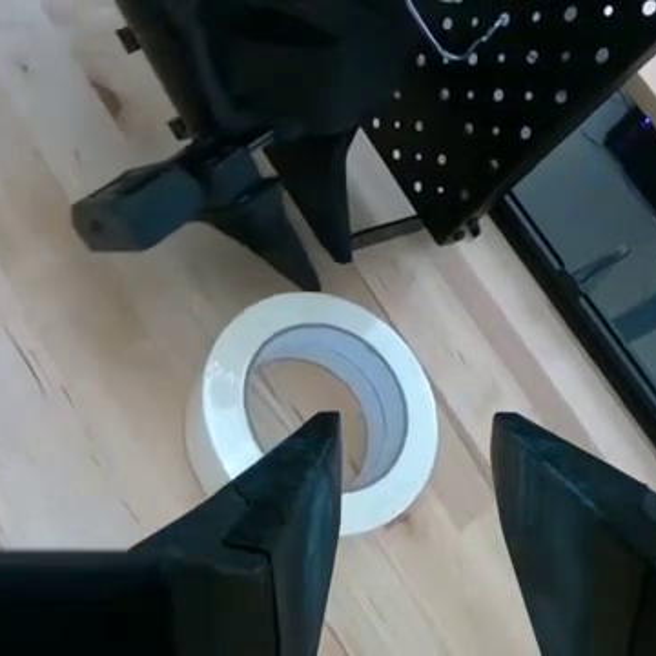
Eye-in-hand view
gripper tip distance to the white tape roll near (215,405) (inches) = 6
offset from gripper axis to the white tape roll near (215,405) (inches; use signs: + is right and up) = -3, -2
